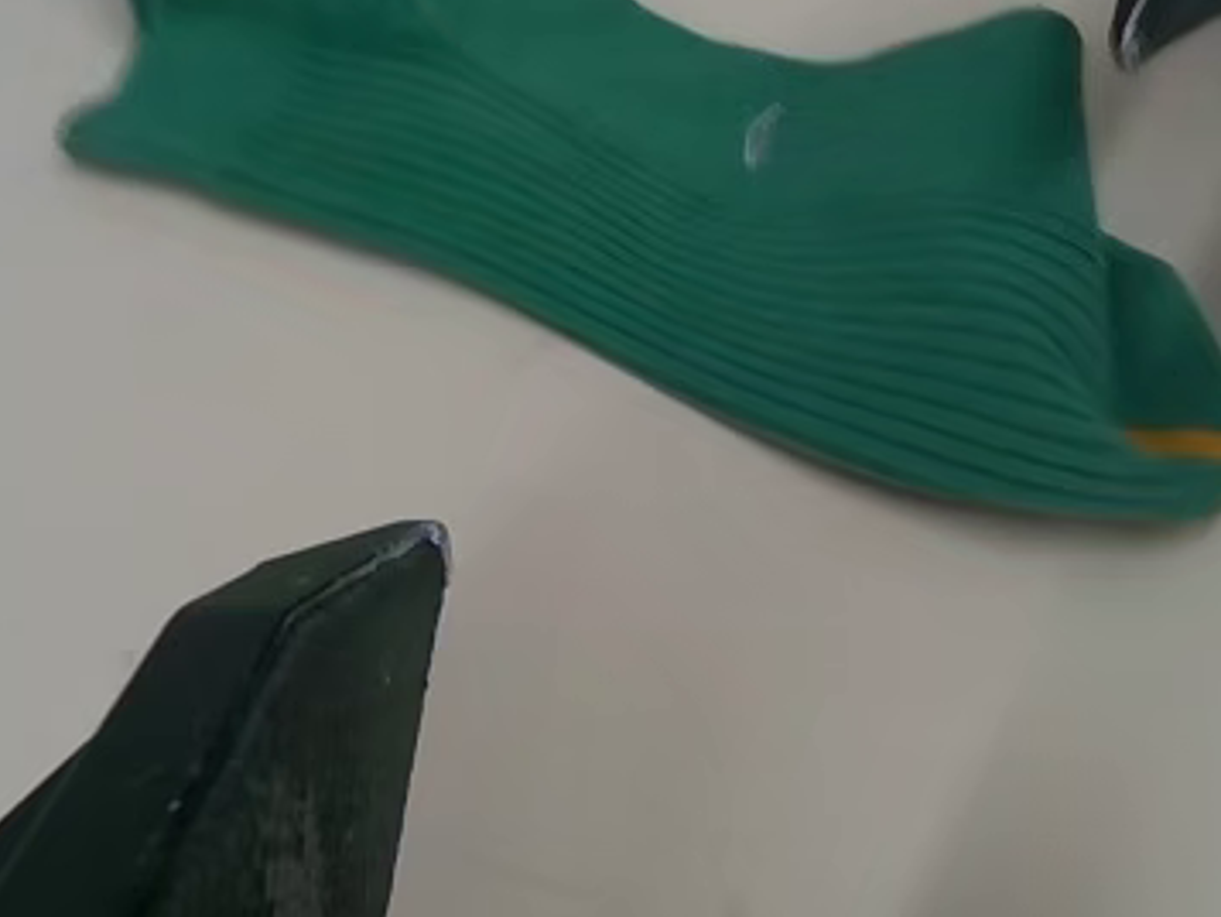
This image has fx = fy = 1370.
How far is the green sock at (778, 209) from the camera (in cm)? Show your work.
Physical size ≈ 16.6 cm
Edges: (128, 74), (1190, 295)
Size in the image = √((1190 - 128)² + (295 - 74)²) = 1085 px
Depth = focal length · physical size / size in the image = 1370 · 16.6 / 1085 = 21.0 cm
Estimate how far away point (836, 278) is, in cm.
20.7
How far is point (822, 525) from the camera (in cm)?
18.1
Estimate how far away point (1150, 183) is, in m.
0.254
